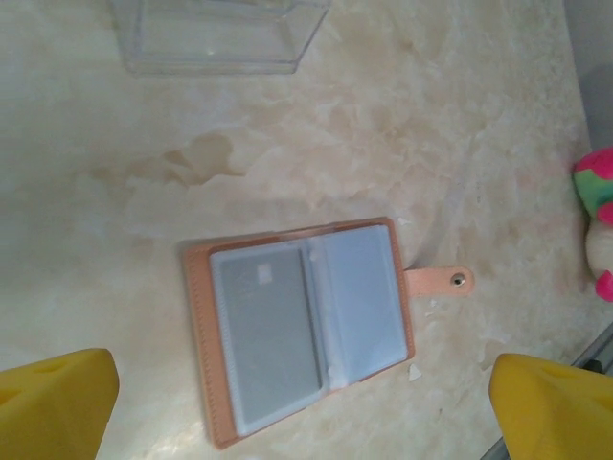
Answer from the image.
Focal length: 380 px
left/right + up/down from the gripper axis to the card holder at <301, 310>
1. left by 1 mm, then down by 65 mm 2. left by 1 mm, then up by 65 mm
1
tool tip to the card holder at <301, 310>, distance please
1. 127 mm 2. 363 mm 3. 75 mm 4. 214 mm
1
